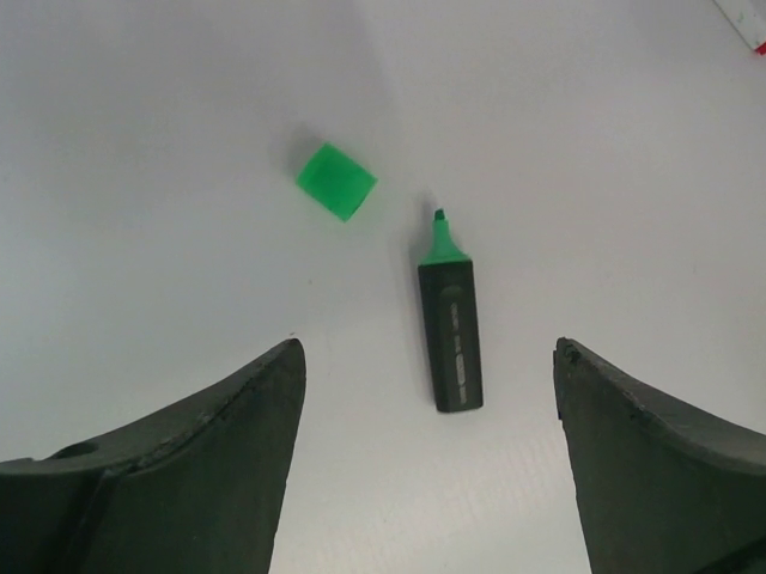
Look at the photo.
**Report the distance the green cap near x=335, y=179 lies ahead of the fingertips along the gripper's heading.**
About 11.3 centimetres, forward only.

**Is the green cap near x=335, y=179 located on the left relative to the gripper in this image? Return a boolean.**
True

